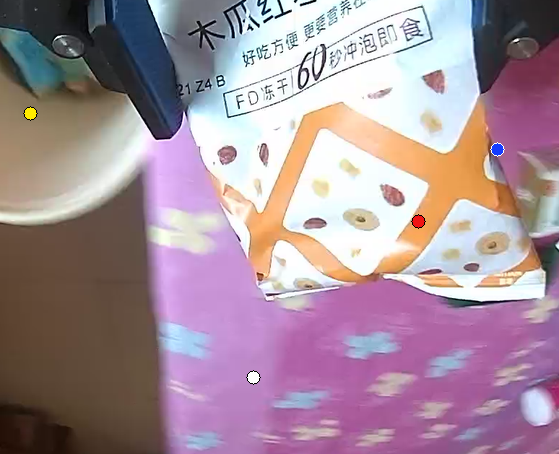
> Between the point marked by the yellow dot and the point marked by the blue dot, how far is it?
The segment joining the point marked by the blue dot and the point marked by the yellow dot has a length of 0.45 meters.
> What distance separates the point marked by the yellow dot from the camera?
The point marked by the yellow dot sits 0.42 meters from the camera.
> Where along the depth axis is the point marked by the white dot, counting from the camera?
Looking through the camera, the point marked by the white dot is about 0.35 meters away.
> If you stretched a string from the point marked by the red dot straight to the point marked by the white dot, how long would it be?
The direct distance between the point marked by the red dot and the point marked by the white dot works out to 0.29 meters.
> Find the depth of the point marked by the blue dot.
Relative to the camera, the point marked by the blue dot sits at a depth of 0.24 meters.
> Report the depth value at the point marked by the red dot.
The depth of the point marked by the red dot is 0.10 meters.
